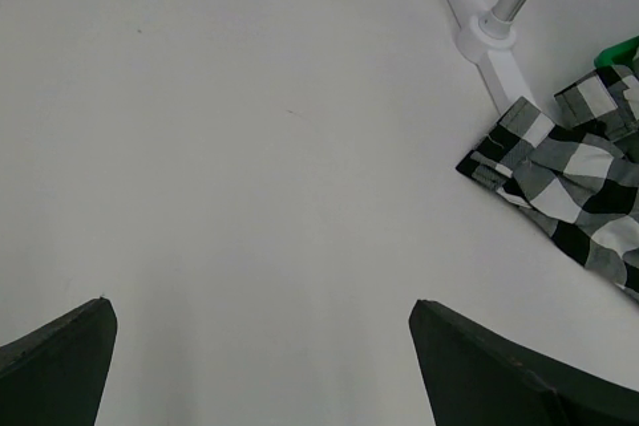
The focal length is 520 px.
> How much farther forward along the approach axis is the soft black-and-white checked shirt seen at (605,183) than the fingertips? No need to be exact.
27 cm
> How far do I shift left or right to line up with the soft black-and-white checked shirt? No need to be exact.
right by 30 cm
